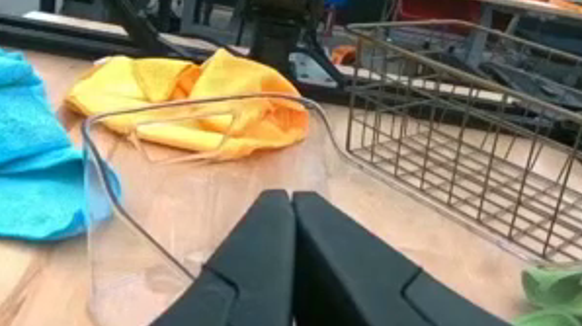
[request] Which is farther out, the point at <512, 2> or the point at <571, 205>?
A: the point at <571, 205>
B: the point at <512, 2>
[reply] B: the point at <512, 2>
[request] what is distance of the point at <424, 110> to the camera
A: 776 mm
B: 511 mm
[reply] A: 776 mm
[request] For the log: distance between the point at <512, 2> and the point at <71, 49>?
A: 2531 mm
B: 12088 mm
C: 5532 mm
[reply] A: 2531 mm
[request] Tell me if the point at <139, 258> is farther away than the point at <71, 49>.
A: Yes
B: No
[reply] B: No
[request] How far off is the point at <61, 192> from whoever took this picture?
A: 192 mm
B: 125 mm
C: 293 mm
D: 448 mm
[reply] D: 448 mm
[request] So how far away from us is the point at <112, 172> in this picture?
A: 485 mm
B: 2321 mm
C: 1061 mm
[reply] A: 485 mm
